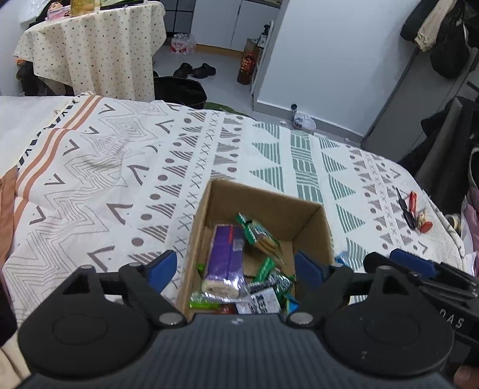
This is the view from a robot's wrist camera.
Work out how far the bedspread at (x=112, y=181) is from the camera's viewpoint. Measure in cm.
Looking through the camera, the bedspread is about 35.1 centimetres away.
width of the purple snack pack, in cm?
The purple snack pack has a width of 4.1 centimetres.
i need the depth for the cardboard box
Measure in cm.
Relative to the camera, the cardboard box sits at a depth of 31.7 centimetres.
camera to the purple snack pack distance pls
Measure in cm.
The purple snack pack appears at a camera distance of 22.9 centimetres.
